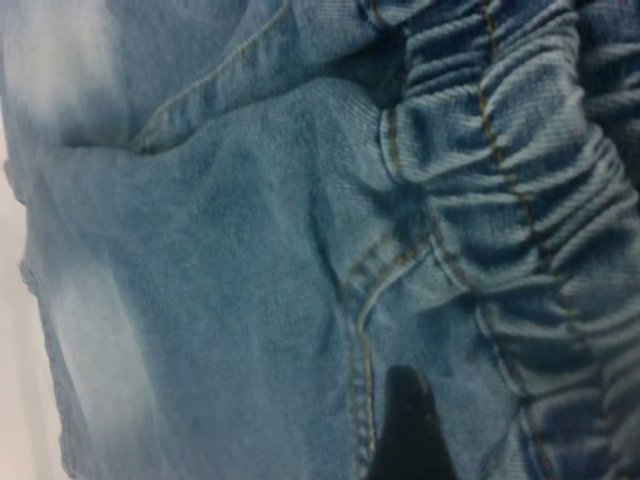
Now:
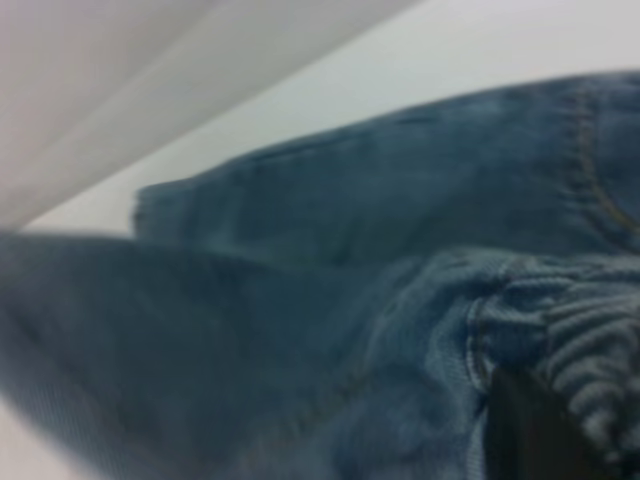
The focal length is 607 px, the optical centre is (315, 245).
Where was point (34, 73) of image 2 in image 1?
out of view
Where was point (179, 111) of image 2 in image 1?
out of view
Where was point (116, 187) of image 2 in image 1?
out of view
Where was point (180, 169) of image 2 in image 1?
out of view
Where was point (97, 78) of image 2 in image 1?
out of view
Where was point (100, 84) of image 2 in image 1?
out of view
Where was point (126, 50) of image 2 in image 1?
out of view
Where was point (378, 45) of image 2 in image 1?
out of view
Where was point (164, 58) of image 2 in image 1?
out of view
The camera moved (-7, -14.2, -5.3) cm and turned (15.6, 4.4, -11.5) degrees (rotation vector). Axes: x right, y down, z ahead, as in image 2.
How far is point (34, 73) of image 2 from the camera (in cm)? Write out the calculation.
Match in image 1: out of view, so can't triangulate
Depth by eye ≈ 55.5 cm
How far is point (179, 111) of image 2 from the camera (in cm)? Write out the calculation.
Match in image 1: out of view, so can't triangulate
Depth by eye ≈ 59.9 cm
